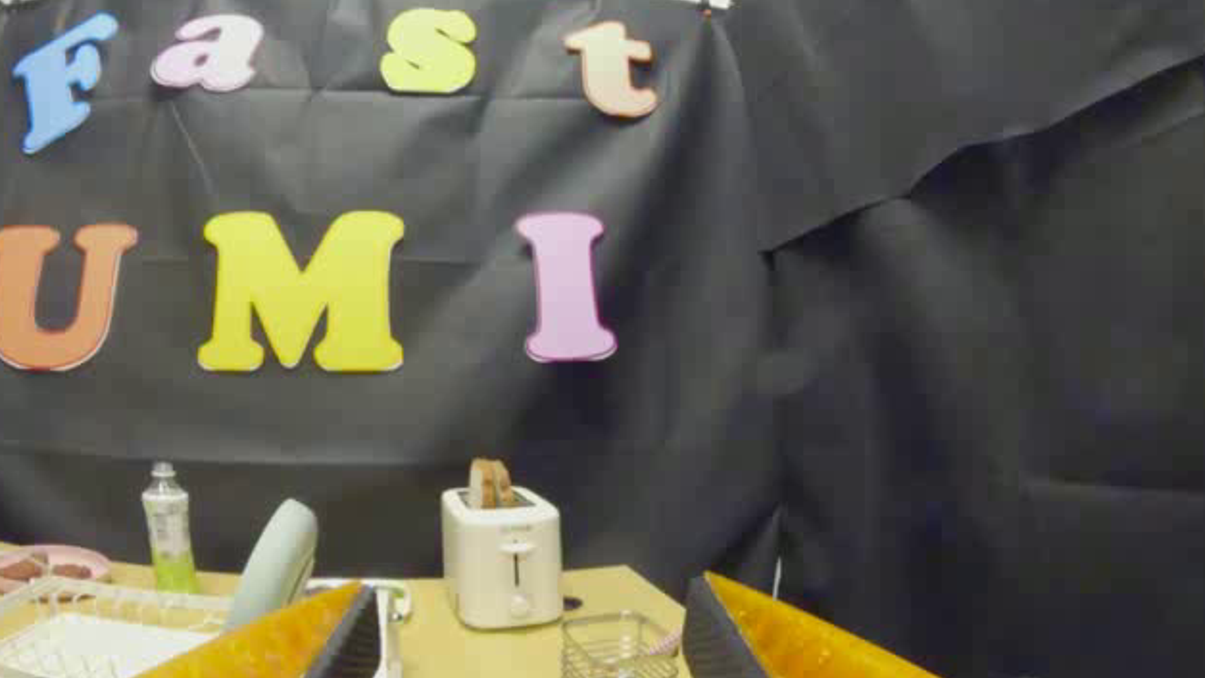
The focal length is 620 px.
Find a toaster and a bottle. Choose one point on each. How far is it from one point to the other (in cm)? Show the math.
Toaster: pixel (498, 559), depth: about 65.5 cm
Bottle: pixel (170, 529), depth: about 64.5 cm
Offset in the image plane: about 42.1 cm
Depth offset = 65.5 - 64.5 = 1.0 cm
Distance = sqrt(offset in the image plane^2 + depth offset^2) = sqrt(42.1^2 + 1.0^2) = 42.1 cm
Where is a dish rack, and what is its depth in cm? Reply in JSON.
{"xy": [68, 636], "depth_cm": 42.8}
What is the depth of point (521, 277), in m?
1.074
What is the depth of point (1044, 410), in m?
0.533
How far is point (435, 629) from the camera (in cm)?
64.7
